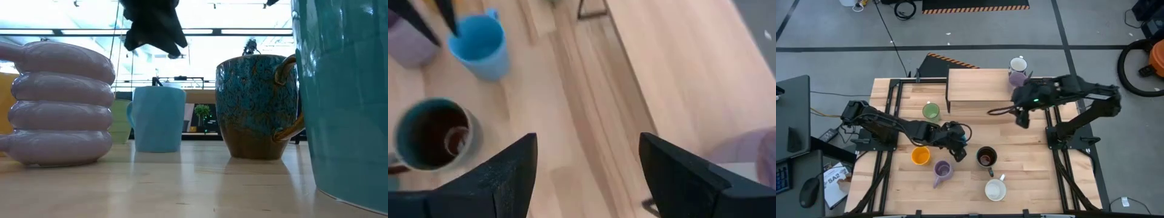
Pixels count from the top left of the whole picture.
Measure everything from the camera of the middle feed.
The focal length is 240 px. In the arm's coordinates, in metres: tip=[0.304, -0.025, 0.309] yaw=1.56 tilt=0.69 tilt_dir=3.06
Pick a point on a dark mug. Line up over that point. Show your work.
Dark mug: pixel (432, 134)
Where the gripper would land: (564, 170)
Gap right in the image: about -0.212 m
Gap up in the image: about 0.051 m
Image right, in the arm's axes = (cos(yaw), sin(yaw)) = (cos(1.56), sin(1.56)) = (0.011, 1.000)
Image up, in the arm's axes = (-sin(yaw), cos(yaw)) = (-1.000, 0.011)
Move = gap right * image right + gap up * image up = -0.212 * (0.011, 1.000) + 0.051 * (-1.000, 0.011) = (-0.053, -0.211) m
New position = tip + move = (0.304, -0.025) + (-0.053, -0.211) = (0.251, -0.236) m
Length of the move = sqrt((-0.053)^2 + (-0.211)^2) = 0.218 m
Already lined up (within 0.02 m)? 0.218 >= 0.02, so no
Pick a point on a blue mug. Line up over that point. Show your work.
Blue mug: pixel (479, 45)
Where the gripper would land: (564, 170)
Gap right in the image: about -0.157 m
Gap up in the image: about 0.212 m
Image right, in the arm's axes = (cos(yaw), sin(yaw)) = (cos(1.56), sin(1.56)) = (0.011, 1.000)
Image up, in the arm's axes = (-sin(yaw), cos(yaw)) = (-1.000, 0.011)
Move = gap right * image right + gap up * image up = -0.157 * (0.011, 1.000) + 0.212 * (-1.000, 0.011) = (-0.214, -0.155) m
New position = tip + move = (0.304, -0.025) + (-0.214, -0.155) = (0.090, -0.180) m
Length of the move = sqrt((-0.214)^2 + (-0.155)^2) = 0.264 m
Already lined up (within 0.02 m)? 0.264 >= 0.02, so no
